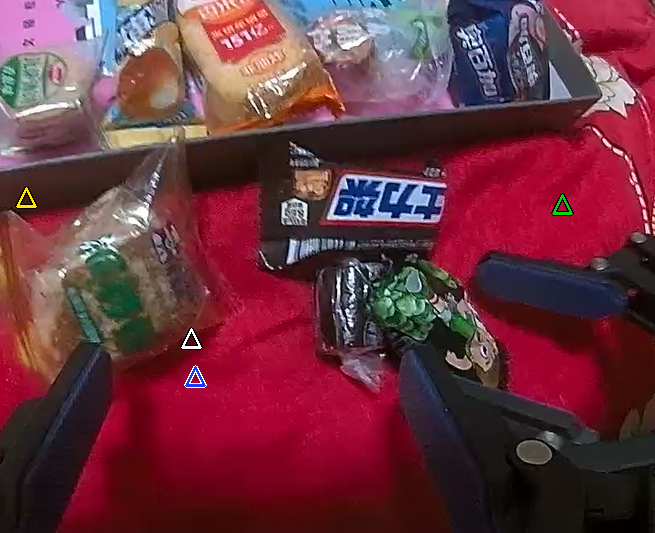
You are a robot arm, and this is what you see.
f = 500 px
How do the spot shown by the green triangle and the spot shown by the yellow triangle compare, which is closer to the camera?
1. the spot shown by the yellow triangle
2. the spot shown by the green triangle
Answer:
1. the spot shown by the yellow triangle
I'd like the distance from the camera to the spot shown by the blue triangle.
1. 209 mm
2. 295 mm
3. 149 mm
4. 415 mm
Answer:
3. 149 mm
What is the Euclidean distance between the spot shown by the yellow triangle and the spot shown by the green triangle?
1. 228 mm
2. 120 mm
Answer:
1. 228 mm
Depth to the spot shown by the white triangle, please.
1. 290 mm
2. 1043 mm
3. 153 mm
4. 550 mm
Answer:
3. 153 mm
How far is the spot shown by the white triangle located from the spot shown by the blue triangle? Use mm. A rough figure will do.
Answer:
12 mm.
